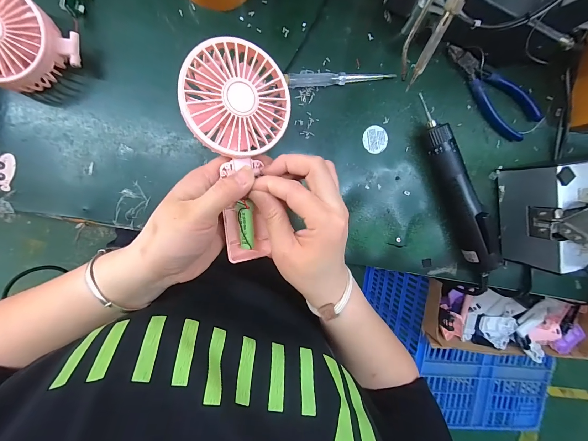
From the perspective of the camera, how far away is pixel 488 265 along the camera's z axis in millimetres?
342

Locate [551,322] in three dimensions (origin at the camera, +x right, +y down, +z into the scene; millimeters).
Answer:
(708, 281, 729)

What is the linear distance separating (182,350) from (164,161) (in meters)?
0.212

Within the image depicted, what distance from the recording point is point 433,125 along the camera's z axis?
1.051ft

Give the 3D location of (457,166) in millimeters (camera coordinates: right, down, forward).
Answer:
(197, -65, 319)

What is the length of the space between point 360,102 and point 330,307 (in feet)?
0.805

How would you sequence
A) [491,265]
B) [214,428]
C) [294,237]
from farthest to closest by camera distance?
[491,265] > [294,237] > [214,428]

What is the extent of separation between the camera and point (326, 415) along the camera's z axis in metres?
0.201

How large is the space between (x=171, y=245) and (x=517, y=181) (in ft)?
1.317

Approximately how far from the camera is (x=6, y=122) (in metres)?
0.287

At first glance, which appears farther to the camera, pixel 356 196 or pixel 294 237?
pixel 356 196

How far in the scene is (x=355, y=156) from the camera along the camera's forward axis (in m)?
0.334

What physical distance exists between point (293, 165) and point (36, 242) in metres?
1.173

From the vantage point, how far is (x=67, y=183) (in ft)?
0.969

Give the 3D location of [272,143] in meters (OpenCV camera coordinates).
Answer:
(-0.018, -0.066, 0.229)

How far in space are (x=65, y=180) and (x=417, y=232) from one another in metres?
0.431

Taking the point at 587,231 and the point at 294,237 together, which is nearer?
the point at 294,237

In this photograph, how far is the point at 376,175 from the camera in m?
0.343

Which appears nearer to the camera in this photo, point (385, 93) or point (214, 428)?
point (214, 428)

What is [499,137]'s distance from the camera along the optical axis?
0.356 metres

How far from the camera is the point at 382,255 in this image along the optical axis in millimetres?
353

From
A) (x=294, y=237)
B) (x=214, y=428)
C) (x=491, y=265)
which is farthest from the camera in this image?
(x=491, y=265)

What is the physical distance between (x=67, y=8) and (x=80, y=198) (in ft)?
0.628
